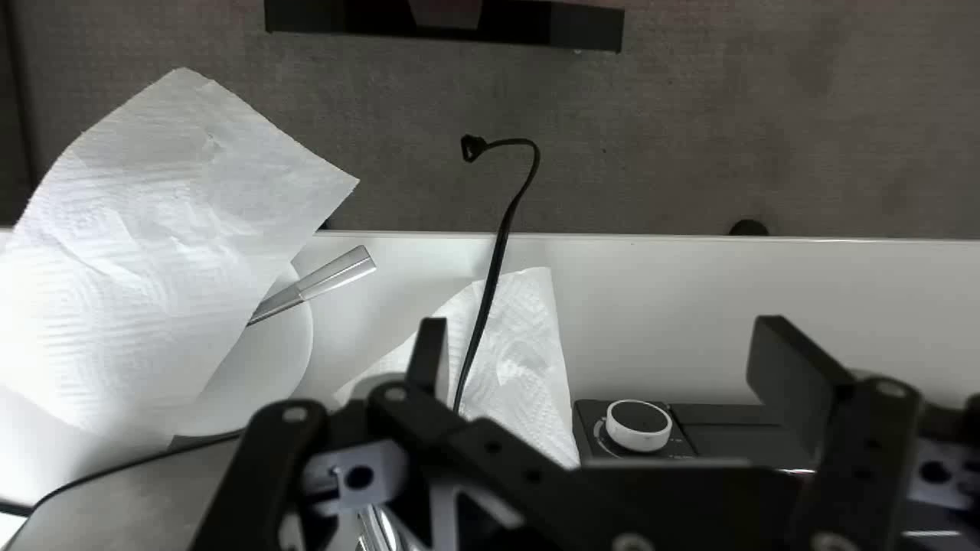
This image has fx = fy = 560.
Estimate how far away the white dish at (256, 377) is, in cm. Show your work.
Real size ≈ 12.0 cm
Opposite edges: (212, 435), (309, 307)
Size in the image = √((309 − 212)² + (435 − 307)²) = 161 px
Depth = focal length × real size / size in the image = 560 × 12.0 / 161 = 41.7 cm
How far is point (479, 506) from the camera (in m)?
0.087
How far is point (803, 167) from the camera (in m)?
1.232
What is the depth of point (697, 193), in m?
1.234
